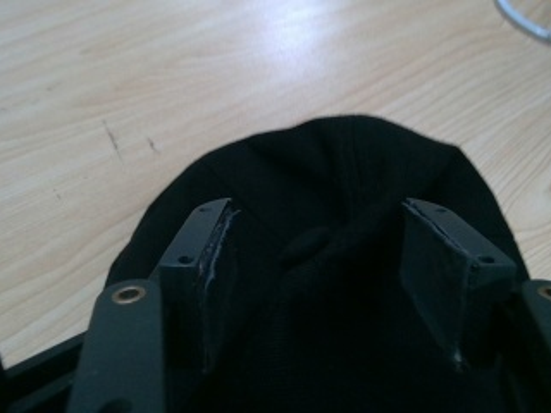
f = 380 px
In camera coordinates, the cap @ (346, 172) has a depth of 21 centimeters.
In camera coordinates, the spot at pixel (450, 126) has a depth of 25 centimeters.
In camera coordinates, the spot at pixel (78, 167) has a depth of 24 centimeters.
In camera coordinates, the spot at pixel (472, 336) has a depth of 7 centimeters.
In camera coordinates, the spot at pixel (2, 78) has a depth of 28 centimeters.
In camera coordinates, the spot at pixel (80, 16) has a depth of 32 centimeters.
